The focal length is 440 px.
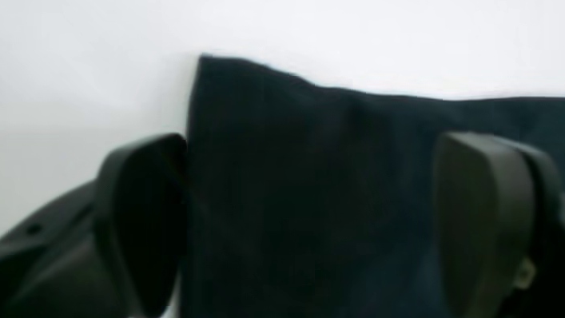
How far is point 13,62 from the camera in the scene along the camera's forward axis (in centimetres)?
12.6

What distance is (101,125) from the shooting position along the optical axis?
0.423 ft

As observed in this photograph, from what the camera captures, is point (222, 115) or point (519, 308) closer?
point (519, 308)

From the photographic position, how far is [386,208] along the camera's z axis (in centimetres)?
13.6

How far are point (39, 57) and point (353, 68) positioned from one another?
9.1 centimetres

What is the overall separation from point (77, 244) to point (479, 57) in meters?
0.14

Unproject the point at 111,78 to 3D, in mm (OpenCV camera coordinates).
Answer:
(-48, -23, 131)

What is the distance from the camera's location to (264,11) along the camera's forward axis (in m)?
0.14

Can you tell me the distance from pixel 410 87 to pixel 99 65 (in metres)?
0.10

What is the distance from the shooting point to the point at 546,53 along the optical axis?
0.15 m

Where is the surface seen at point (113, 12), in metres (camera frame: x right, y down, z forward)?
(-0.048, -0.042, 0.133)

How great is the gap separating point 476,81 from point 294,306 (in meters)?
0.10

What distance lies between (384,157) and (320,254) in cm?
3.7

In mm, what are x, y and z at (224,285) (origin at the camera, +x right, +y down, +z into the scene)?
(-16, 37, 126)

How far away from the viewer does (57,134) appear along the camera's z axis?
0.13m

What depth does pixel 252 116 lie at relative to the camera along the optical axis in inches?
5.29

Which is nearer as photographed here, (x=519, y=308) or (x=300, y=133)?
(x=519, y=308)

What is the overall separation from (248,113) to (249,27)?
27mm

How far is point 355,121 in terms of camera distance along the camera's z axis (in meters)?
0.14

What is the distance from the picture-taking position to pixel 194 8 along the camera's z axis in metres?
0.14

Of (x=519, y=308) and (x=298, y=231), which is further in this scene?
(x=298, y=231)
